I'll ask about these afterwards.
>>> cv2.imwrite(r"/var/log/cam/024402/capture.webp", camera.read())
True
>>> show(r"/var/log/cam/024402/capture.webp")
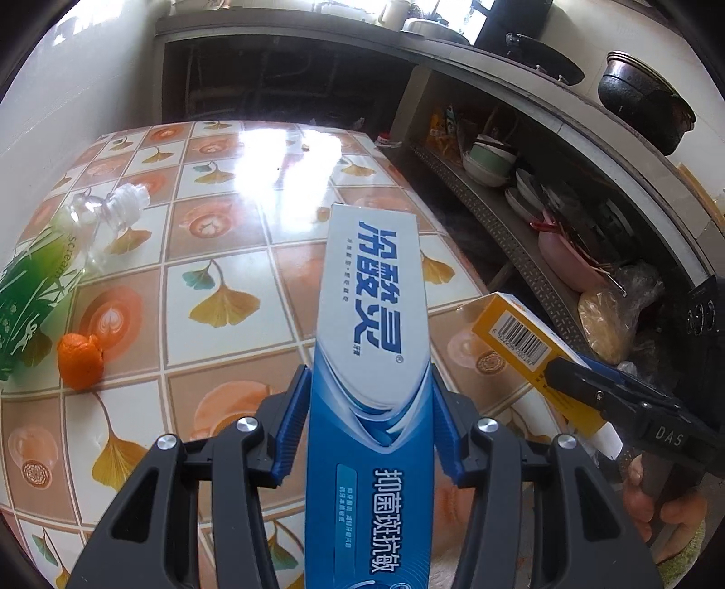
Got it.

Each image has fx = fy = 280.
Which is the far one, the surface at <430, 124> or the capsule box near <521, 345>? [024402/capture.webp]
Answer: The surface at <430, 124>.
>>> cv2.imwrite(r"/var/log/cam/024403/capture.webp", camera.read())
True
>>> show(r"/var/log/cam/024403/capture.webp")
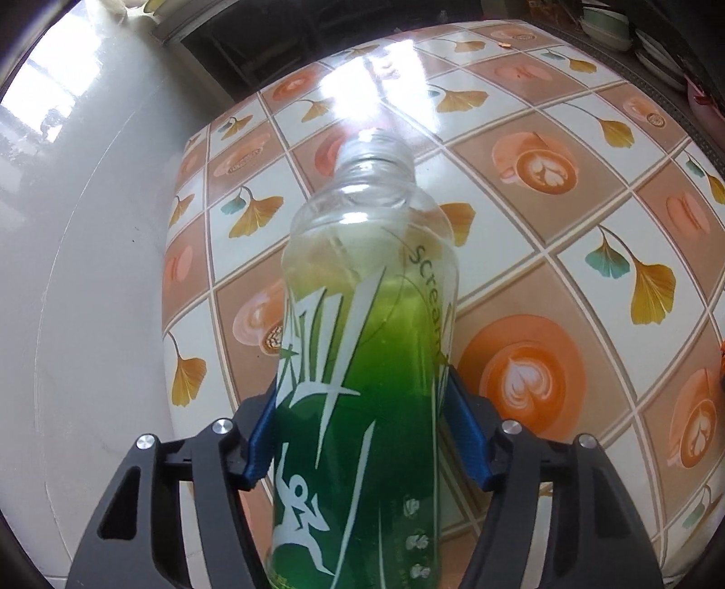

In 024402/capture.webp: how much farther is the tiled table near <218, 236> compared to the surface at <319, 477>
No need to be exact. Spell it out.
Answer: Fifteen centimetres.
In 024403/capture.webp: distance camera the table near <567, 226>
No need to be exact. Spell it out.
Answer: Twelve centimetres.
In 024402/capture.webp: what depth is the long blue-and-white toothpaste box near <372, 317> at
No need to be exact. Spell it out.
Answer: Eleven centimetres.
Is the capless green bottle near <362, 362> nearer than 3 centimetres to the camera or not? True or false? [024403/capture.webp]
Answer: False.
